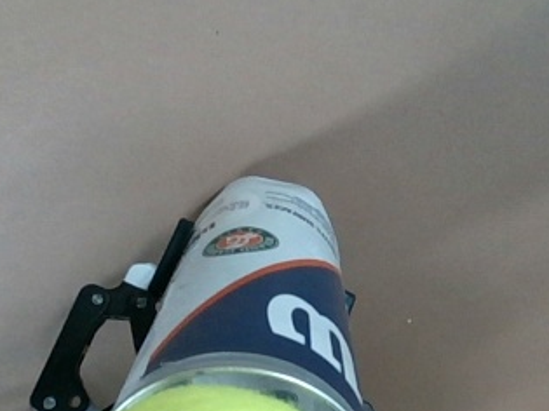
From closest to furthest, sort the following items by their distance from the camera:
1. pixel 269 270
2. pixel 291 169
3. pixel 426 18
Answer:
pixel 269 270 → pixel 426 18 → pixel 291 169

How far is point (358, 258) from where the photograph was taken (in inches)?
14.69

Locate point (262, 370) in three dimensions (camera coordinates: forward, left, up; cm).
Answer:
(15.5, 0.3, -3.9)

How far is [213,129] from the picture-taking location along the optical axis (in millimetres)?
353

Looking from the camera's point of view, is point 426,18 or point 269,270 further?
point 426,18

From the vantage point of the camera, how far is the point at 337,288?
237mm

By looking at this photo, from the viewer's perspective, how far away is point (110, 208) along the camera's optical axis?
1.198 feet

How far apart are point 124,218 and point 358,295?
13.6 cm

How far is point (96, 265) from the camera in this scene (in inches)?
14.74

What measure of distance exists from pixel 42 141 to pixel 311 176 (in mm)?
142

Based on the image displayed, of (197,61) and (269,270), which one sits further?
(197,61)

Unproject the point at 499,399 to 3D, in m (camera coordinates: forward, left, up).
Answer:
(0.399, -0.135, -0.117)

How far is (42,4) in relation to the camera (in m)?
0.336

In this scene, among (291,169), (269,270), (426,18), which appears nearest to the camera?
(269,270)

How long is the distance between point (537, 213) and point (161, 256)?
8.08 inches

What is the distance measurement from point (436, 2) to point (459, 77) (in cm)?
3.8

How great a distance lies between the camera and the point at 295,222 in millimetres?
264

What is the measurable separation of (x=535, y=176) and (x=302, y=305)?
0.213 metres

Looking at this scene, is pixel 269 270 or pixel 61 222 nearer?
pixel 269 270

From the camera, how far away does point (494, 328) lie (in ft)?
1.263

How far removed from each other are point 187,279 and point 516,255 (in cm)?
22.3

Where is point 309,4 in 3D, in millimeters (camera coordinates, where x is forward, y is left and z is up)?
(335, -16, 96)

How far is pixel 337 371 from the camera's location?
0.577ft
